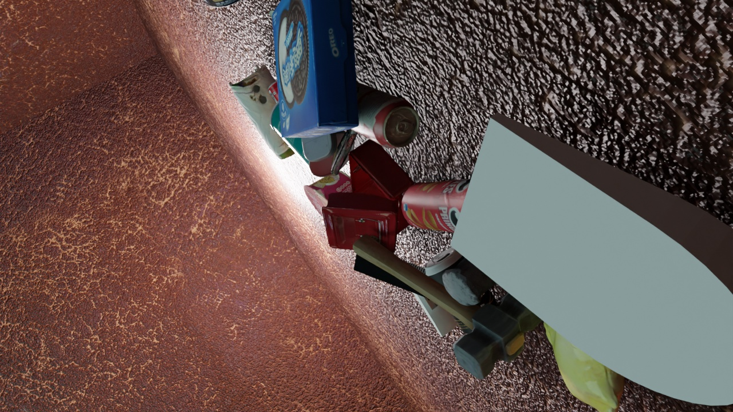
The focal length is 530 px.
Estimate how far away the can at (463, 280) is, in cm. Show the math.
Edges: (436, 255), (494, 303)
Actual span across the view ≈ 11.8 cm
Span in the image = √((494 − 436)² + (303 − 255)²) = 75 px
Distance = focal length × actual span / span in the image = 530 × 11.8 / 75 = 83.4 cm
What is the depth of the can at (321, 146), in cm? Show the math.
Edges: (270, 121), (351, 149)
Actual span across the view ≈ 16.3 cm
Span in the image = √((351 − 270)² + (149 − 121)²) = 86 px
Distance = focal length × actual span / span in the image = 530 × 16.3 / 86 = 100.5 cm
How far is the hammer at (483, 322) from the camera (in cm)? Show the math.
Edges: (363, 236), (509, 361)
Actual span across the view ≈ 27.6 cm
Span in the image = √((509 − 363)² + (361 − 236)²) = 192 px
Distance = focal length × actual span / span in the image = 530 × 27.6 / 192 = 76.2 cm
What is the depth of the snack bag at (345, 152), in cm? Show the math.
Edges: (352, 130), (332, 175)
Actual span across the view ≈ 8.1 cm
Span in the image = √((352 − 332)² + (175 − 130)²) = 49 px
Distance = focal length × actual span / span in the image = 530 × 8.1 / 49 = 87.6 cm
